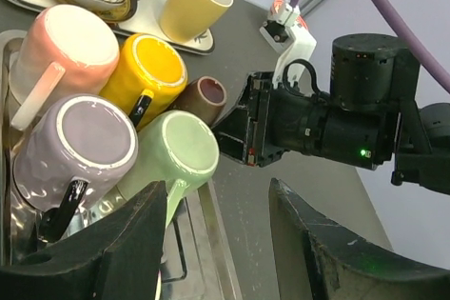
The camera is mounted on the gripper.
If the black handle at x=55, y=219 were pushed farther away from the gripper in the camera view, which side of the gripper would it end up on, right or left? Return JSON. -> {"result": "left"}
Someone facing the camera is told to glance toward the pink mug at x=68, y=54. With 12 o'clock straight ahead, should they glance nearer 9 o'clock or 3 o'clock? Return JSON. -> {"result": "3 o'clock"}
